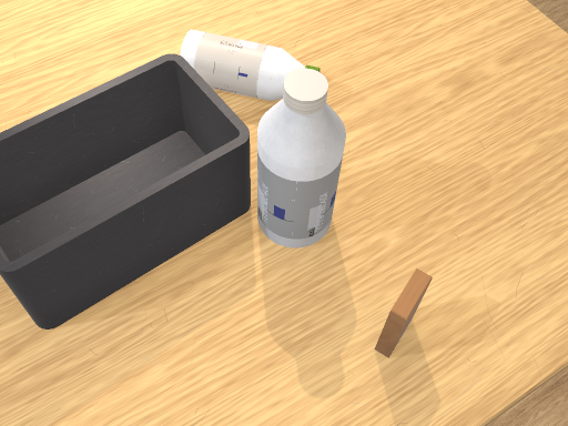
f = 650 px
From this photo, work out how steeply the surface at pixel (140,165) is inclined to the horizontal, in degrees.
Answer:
0°
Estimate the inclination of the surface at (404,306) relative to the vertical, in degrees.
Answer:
90°
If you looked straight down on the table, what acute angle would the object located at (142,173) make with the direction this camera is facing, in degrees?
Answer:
50°
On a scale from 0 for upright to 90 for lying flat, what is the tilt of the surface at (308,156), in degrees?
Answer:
31°
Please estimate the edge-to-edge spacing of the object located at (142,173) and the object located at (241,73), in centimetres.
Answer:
4.4 cm
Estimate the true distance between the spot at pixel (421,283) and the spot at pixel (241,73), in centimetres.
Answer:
27.3 cm
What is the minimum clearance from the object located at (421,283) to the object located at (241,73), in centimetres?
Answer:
22.1 cm
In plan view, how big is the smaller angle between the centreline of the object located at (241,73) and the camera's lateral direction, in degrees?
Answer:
14°
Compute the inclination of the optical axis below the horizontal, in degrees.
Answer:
57°
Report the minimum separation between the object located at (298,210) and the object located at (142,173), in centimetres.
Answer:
0.7 cm
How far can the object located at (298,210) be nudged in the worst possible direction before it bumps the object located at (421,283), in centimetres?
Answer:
9.0 cm
